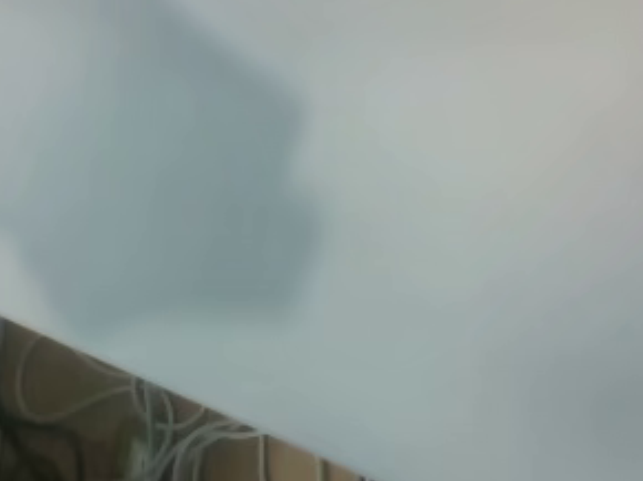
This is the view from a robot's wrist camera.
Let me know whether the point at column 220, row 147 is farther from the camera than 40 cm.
no

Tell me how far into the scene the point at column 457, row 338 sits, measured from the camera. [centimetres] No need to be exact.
25 cm

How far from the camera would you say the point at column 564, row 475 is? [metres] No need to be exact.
0.23 m

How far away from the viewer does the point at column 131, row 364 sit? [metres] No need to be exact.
0.30 m

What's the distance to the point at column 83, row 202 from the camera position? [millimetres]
333 mm

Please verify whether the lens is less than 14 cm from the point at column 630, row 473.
no

